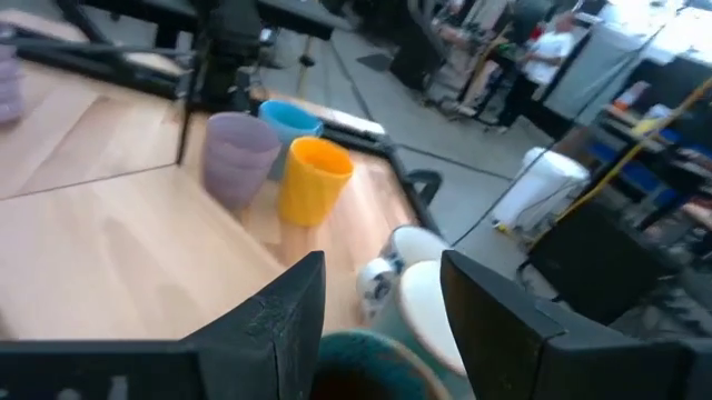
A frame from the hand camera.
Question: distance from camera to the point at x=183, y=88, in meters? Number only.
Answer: 0.628

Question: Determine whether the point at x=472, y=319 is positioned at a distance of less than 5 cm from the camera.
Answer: Nope.

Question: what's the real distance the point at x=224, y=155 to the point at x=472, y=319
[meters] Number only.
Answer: 0.387

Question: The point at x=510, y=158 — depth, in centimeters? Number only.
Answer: 447.3

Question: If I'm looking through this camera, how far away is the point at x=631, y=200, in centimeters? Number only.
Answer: 350.3

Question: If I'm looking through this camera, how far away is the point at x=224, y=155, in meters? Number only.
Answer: 0.418

